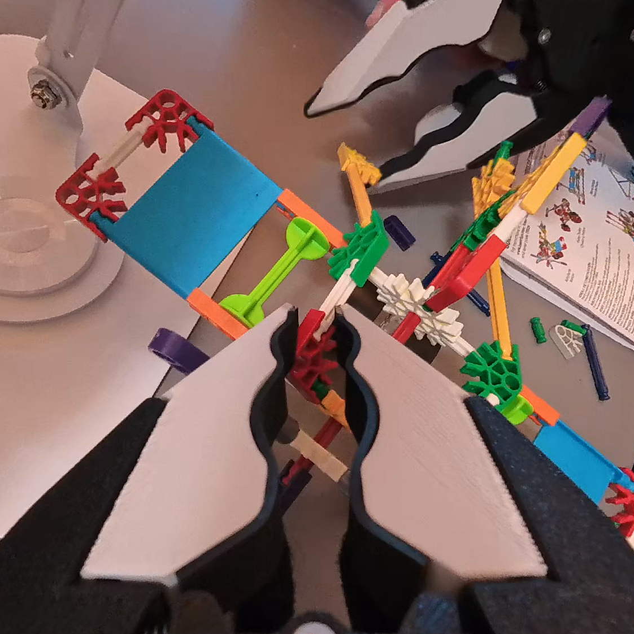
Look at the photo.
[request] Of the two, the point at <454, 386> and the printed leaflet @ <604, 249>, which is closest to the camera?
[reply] the point at <454, 386>
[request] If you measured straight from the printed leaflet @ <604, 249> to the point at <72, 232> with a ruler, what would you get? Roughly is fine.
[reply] 355 mm
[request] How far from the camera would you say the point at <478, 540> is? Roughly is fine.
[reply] 64 mm
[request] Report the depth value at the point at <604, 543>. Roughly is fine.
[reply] 63 mm
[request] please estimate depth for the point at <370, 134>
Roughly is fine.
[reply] 334 mm
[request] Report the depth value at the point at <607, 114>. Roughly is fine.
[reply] 340 mm
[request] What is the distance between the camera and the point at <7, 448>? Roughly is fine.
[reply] 180 mm
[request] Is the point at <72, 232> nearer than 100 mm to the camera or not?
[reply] nope
